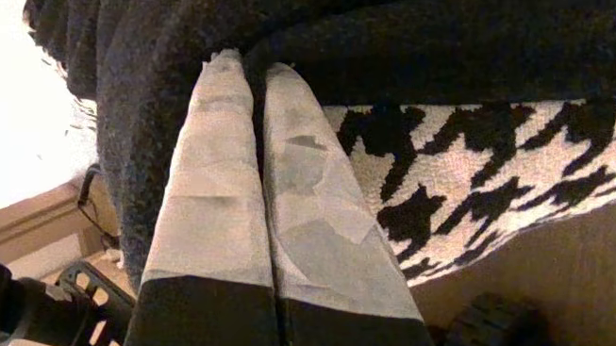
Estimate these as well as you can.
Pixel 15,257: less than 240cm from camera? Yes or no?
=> Yes
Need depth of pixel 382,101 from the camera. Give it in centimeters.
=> 13.9cm
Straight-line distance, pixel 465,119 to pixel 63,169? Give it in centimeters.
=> 108.9cm
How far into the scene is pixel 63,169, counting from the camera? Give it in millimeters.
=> 1109mm
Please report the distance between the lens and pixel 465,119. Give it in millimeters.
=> 144mm
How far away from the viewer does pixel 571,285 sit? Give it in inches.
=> 27.4in
